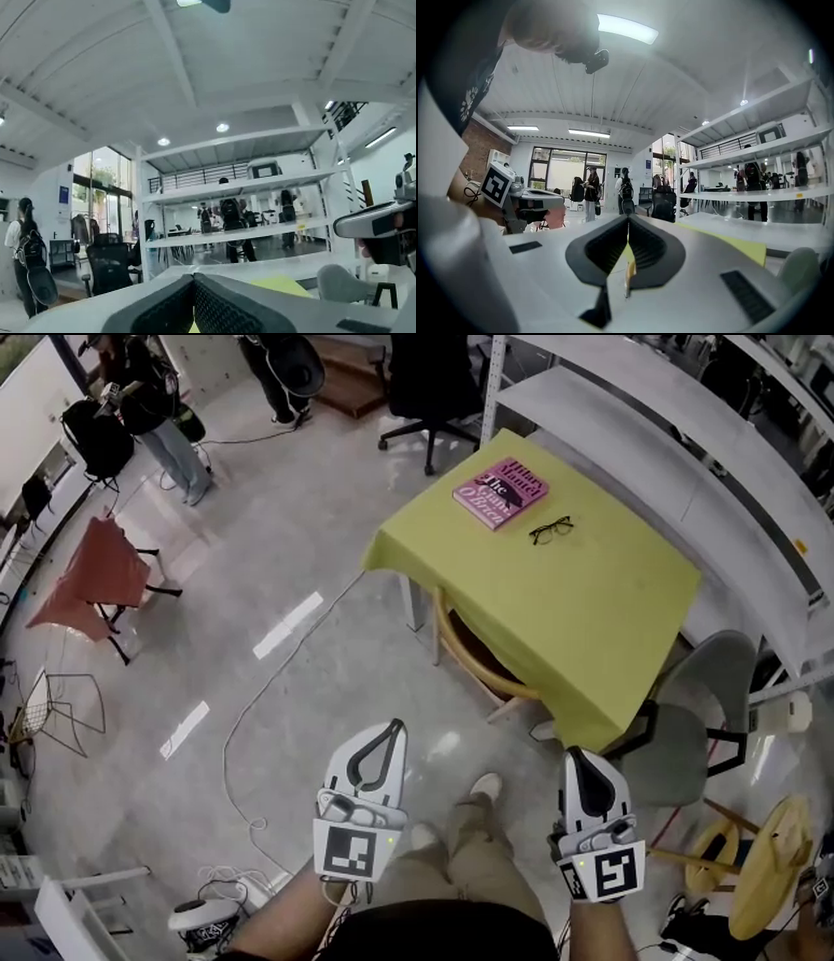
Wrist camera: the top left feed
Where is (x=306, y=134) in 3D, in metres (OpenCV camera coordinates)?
(0.978, -0.332, 1.548)

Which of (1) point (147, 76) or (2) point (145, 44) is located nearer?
(2) point (145, 44)

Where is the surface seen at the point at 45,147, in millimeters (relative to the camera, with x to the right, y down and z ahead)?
(-3196, -537, 2401)

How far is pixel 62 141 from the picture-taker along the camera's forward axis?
8.059ft

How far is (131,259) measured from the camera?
216.8cm

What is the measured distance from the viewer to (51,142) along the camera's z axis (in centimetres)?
236.0

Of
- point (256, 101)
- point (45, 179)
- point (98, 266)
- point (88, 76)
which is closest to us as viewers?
point (98, 266)

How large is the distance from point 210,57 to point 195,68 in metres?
0.221

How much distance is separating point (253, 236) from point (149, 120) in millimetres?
2183

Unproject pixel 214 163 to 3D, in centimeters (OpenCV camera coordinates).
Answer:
(8.8, -4.1, 203.6)

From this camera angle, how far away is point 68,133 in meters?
2.043

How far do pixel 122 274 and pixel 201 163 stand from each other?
1648 millimetres

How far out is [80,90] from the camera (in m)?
1.666

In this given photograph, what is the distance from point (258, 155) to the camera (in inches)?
77.73

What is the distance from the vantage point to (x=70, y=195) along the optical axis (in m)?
3.483

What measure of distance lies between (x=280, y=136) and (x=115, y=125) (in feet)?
7.880

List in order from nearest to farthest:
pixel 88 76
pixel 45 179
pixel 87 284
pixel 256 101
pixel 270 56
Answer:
pixel 87 284
pixel 88 76
pixel 270 56
pixel 256 101
pixel 45 179

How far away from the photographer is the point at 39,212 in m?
2.442

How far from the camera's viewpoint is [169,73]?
1866 millimetres

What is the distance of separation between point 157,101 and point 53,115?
1.549m

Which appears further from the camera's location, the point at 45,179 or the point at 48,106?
the point at 45,179

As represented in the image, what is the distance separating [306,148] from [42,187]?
5132 millimetres

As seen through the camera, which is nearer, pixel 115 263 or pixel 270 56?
pixel 115 263
